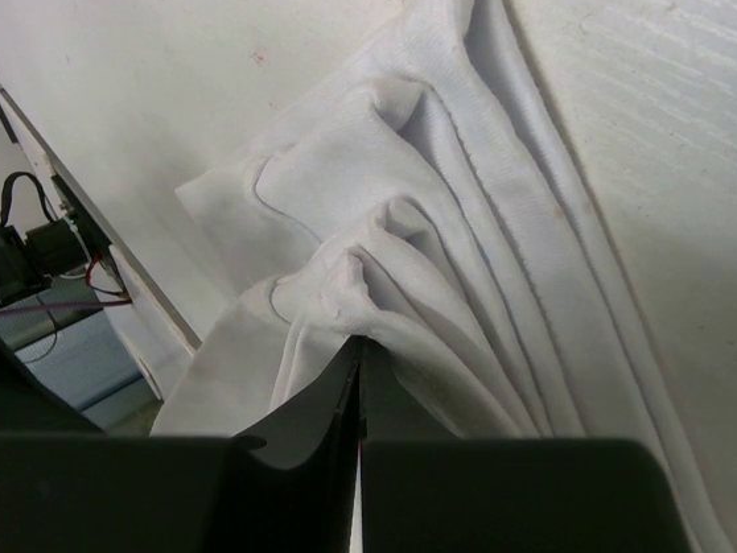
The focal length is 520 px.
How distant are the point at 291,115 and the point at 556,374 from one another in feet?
0.324

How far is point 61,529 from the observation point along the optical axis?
30mm

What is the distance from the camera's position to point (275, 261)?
20.7 cm

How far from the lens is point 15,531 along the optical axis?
3.0 centimetres

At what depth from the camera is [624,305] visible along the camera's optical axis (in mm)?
96

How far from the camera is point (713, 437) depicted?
0.308 feet

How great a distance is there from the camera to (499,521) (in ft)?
0.097

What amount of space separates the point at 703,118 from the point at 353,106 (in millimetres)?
67

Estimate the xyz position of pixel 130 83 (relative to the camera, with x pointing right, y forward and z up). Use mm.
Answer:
(-123, 272, 100)

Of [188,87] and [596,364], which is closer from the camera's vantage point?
[596,364]

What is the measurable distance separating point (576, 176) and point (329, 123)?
0.192ft

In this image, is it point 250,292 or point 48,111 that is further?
point 48,111

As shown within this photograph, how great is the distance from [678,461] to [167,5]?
0.706 feet

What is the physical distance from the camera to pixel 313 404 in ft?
0.304

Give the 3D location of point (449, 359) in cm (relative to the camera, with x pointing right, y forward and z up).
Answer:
(1.9, 12.0, -1.9)

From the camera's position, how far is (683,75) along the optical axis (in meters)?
0.072

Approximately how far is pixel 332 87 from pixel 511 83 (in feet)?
0.164

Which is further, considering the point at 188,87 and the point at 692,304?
the point at 188,87

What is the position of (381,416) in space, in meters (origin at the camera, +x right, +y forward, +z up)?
(0.002, 0.086, -0.023)

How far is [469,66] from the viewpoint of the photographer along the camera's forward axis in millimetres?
94

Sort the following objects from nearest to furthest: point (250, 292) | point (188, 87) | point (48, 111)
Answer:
point (250, 292) < point (188, 87) < point (48, 111)

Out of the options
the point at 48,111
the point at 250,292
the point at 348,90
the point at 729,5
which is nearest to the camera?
the point at 729,5
